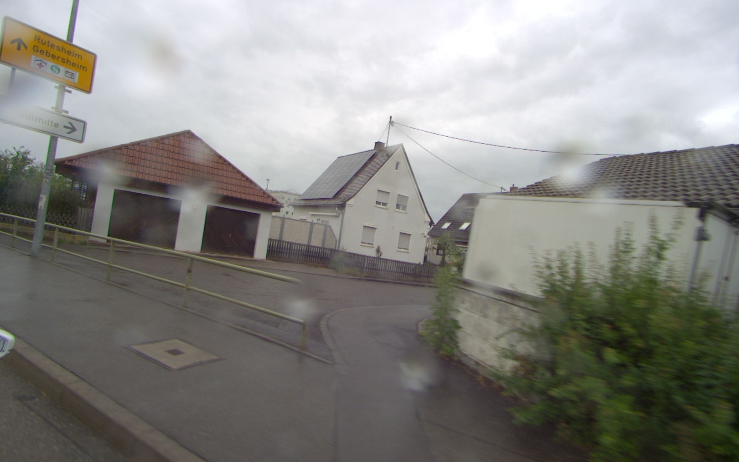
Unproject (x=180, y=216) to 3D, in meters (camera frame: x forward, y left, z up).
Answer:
(16.52, 8.30, 1.02)

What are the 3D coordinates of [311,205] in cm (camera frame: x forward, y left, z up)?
(2849, 445, 259)

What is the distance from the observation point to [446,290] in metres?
5.31

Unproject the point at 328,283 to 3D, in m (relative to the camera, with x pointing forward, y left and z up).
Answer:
(14.19, 1.61, -1.50)

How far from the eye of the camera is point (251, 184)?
18.3 meters

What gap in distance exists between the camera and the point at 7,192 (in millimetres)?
13489

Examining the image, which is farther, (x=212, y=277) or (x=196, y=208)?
(x=196, y=208)

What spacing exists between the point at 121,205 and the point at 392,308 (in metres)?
12.4

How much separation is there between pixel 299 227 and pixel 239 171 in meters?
6.29

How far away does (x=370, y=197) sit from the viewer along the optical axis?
25.9 m

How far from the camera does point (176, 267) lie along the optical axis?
1171cm

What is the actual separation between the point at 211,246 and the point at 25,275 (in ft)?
36.5

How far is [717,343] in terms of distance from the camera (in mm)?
2961

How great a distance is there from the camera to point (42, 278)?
6.48 metres

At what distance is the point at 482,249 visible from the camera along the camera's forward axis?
20.4 ft

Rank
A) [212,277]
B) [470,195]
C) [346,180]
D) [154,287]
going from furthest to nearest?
[470,195] → [346,180] → [212,277] → [154,287]

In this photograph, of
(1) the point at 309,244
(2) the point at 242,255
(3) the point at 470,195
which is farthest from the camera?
(3) the point at 470,195

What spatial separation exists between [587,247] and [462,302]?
1703 mm

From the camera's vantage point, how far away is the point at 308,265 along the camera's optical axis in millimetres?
22428

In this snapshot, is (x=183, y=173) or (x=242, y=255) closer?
(x=183, y=173)

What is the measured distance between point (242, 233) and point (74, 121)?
1004 centimetres

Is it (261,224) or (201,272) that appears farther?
(261,224)

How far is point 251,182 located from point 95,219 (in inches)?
251
